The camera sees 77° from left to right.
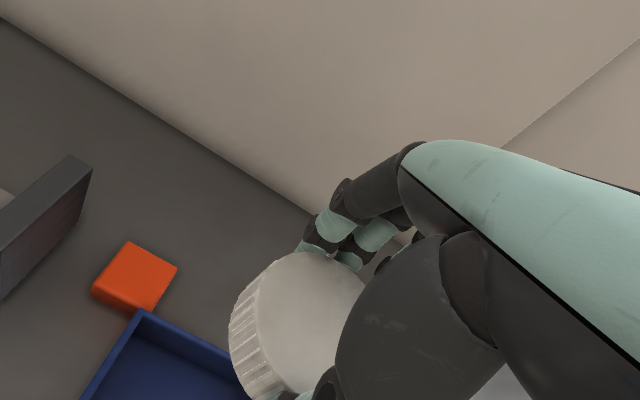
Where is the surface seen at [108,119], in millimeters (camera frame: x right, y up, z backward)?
(-231, 88, -442)

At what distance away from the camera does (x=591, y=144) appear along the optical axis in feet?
1.443

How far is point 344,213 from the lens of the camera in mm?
166

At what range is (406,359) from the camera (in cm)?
7.6

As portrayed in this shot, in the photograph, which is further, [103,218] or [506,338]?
[103,218]

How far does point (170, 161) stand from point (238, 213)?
0.096 meters

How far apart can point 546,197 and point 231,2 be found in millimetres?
380

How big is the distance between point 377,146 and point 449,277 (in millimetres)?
377

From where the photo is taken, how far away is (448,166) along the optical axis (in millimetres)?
95

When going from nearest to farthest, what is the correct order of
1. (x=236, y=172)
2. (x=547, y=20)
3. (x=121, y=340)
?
(x=121, y=340) → (x=547, y=20) → (x=236, y=172)

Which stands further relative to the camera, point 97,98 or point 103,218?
point 97,98

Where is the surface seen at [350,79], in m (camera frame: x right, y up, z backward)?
(0.030, 0.119, -0.400)

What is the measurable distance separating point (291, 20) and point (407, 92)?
12.9 cm

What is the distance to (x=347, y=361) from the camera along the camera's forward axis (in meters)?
0.086

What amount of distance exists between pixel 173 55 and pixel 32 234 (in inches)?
9.27

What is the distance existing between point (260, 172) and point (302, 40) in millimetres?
176

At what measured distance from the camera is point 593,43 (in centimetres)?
33.4

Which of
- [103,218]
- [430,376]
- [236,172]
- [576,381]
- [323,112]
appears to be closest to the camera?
[576,381]

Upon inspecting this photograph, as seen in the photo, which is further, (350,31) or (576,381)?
(350,31)

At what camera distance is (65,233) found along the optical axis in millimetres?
343

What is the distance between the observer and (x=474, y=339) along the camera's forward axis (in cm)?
7.1

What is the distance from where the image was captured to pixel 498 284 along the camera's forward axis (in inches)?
2.55

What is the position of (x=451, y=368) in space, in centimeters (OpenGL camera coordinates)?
(2.4, -3.1, -7.3)
